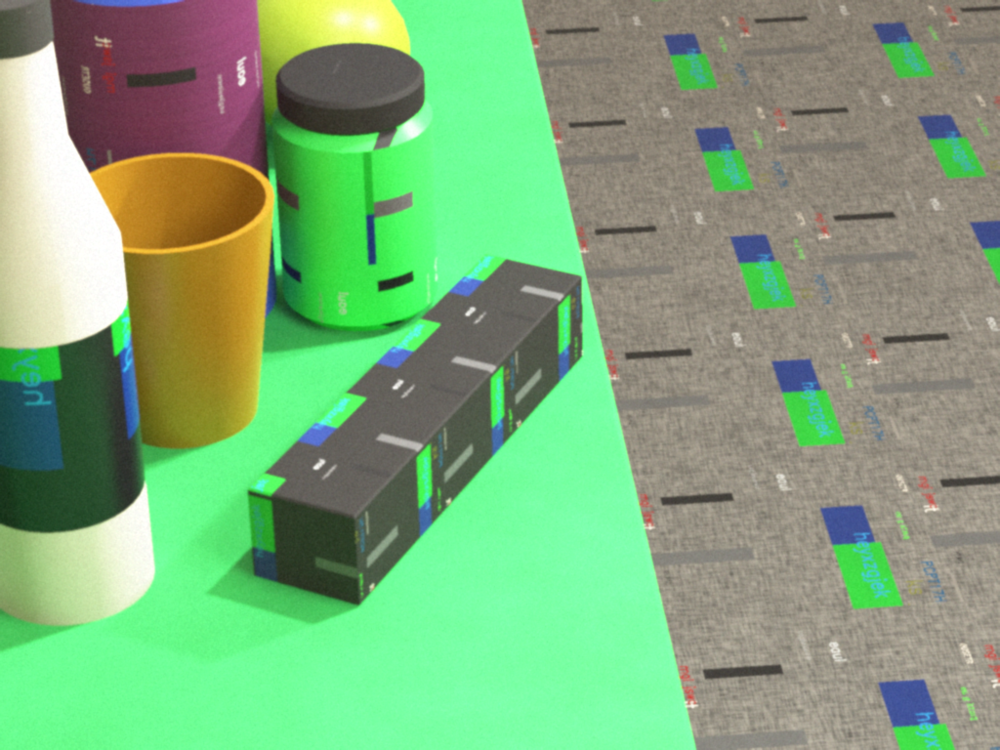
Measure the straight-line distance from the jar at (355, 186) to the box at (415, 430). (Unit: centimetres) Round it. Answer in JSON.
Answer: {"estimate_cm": 14}
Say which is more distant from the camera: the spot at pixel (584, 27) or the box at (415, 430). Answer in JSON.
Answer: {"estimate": "spot at pixel (584, 27)"}
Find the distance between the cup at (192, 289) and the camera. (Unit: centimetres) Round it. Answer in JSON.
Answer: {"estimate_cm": 104}
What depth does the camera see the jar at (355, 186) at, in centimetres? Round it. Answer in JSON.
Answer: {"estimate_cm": 112}
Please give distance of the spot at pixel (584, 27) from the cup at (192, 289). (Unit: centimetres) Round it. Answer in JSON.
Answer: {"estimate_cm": 244}
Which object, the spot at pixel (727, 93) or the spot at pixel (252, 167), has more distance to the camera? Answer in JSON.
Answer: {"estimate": "spot at pixel (727, 93)"}
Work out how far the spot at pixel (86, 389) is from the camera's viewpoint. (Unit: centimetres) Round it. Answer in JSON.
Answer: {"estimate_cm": 95}
